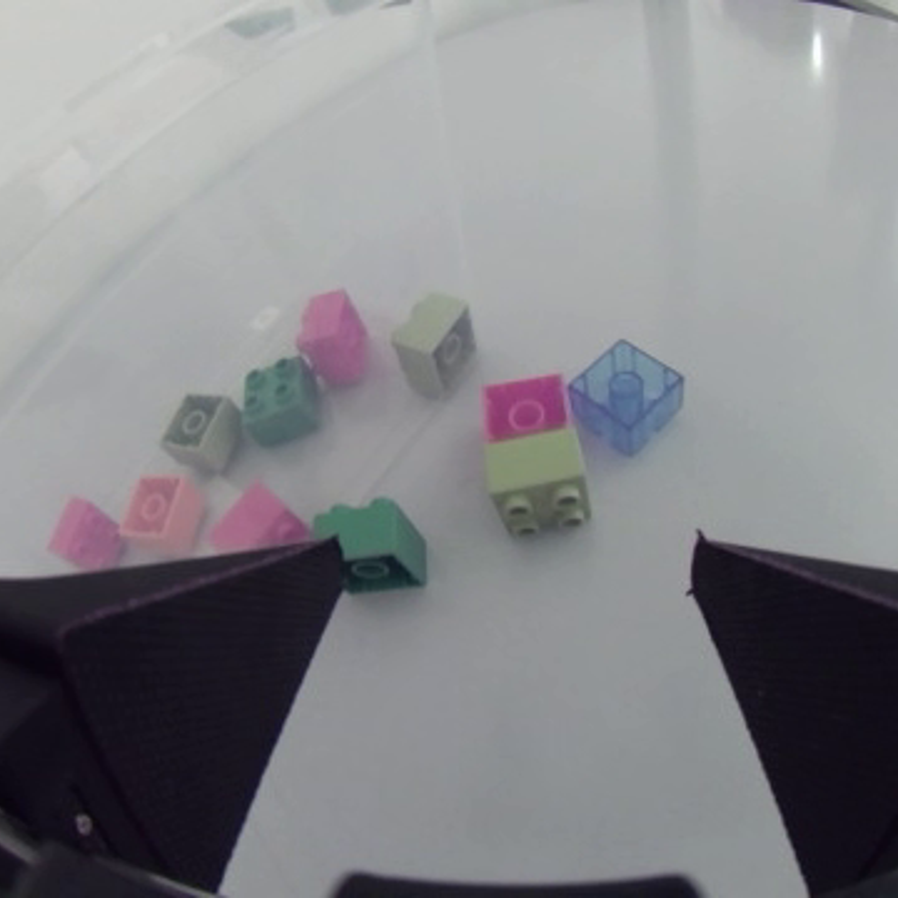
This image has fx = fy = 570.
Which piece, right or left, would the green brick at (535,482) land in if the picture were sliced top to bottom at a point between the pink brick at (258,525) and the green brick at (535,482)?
right
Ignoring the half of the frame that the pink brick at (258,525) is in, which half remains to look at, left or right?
right
